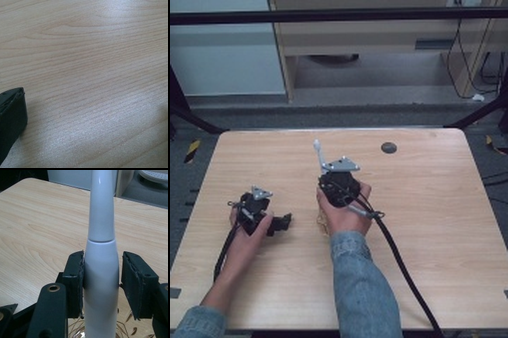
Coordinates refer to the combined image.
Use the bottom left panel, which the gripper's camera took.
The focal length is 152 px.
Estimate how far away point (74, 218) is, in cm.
33.1
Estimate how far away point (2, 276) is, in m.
0.239
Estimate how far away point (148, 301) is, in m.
0.075
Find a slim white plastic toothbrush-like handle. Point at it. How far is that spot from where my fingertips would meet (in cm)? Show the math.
Where the fingertips would meet: at (102, 265), depth ≈ 11.2 cm
Slim white plastic toothbrush-like handle: at (101, 275), depth ≈ 8.9 cm
Ahead = object depth - fingertip depth = 8.9 - 11.2 = -2.3 cm
Right of the fingertips ≈ -0.2 cm
Down from the fingertips ≈ 0.4 cm
Distance = sqrt(ahead^2 + right^2 + down^2) = sqrt((-2.3)^2 + (-0.2)^2 + 0.4^2) = 2.3 cm
